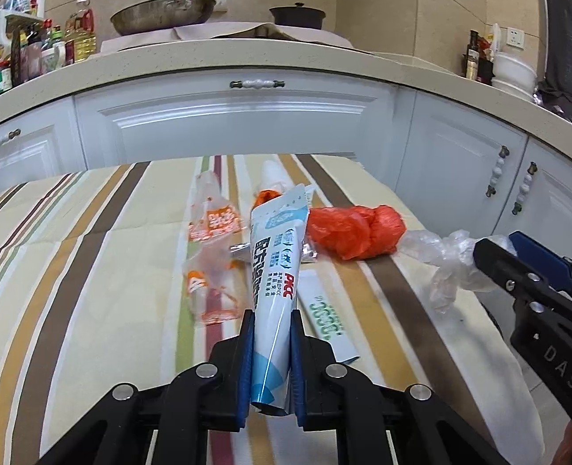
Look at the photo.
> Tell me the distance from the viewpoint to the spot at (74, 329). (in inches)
Around 6.1in.
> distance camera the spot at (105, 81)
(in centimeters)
38.6cm or so.
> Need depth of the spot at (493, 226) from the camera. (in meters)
Looks like 0.488m.
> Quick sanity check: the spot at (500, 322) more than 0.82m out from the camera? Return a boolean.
false
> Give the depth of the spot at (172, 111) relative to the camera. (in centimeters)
Looks like 49.9cm.
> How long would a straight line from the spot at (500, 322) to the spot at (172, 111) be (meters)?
That's roughly 0.881m.
